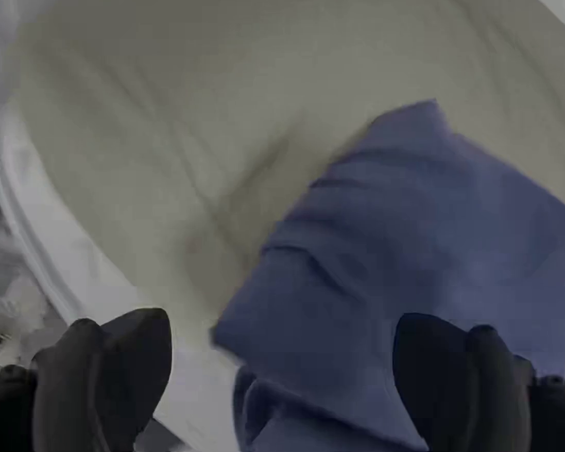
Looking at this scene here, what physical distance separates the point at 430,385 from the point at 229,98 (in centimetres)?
20.7

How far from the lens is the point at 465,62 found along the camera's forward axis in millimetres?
245

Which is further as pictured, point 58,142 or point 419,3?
point 419,3

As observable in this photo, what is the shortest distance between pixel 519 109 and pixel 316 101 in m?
0.251

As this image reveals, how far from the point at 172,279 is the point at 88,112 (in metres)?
0.148

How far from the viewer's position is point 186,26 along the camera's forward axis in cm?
20.6

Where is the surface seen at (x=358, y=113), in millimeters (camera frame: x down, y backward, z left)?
(-86, -209, -59)

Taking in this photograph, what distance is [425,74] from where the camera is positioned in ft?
0.746

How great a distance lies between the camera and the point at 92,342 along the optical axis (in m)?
0.069

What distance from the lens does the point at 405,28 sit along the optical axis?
0.241m

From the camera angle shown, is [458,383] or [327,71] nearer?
[458,383]

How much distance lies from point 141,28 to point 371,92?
21.1 centimetres

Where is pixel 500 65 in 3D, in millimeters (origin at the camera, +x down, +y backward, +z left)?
(-191, -258, -274)

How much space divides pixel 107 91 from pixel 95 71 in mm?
27

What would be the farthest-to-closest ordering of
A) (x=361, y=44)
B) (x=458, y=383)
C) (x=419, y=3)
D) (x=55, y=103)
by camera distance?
(x=419, y=3), (x=361, y=44), (x=55, y=103), (x=458, y=383)

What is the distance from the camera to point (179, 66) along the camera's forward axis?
7.81 inches

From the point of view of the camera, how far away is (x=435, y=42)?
9.61 inches

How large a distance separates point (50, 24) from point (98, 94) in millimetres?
143

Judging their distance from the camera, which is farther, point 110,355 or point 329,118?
point 329,118

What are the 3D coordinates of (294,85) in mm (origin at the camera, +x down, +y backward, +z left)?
(-108, -207, -9)

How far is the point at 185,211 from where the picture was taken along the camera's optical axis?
19.7 cm

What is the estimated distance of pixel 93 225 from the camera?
19.1cm

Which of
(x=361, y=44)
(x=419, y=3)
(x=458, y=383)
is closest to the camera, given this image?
(x=458, y=383)
